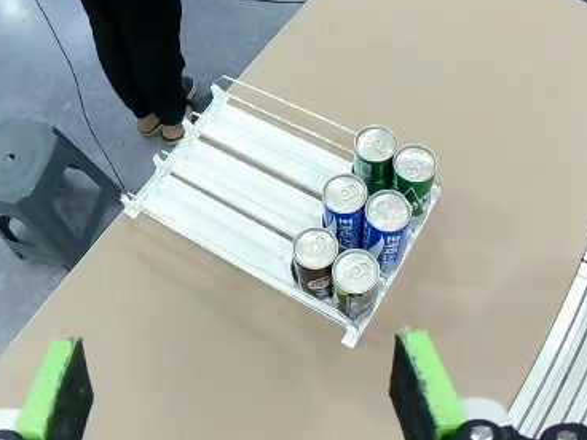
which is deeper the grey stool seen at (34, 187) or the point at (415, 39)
The grey stool seen at (34, 187)
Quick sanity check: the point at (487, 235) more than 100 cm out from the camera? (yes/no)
No
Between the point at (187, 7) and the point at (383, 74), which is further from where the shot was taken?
The point at (187, 7)
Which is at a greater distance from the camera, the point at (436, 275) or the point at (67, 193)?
The point at (67, 193)
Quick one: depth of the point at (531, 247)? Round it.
Roughly 75 cm
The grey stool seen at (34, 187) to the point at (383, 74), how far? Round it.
Roughly 99 cm
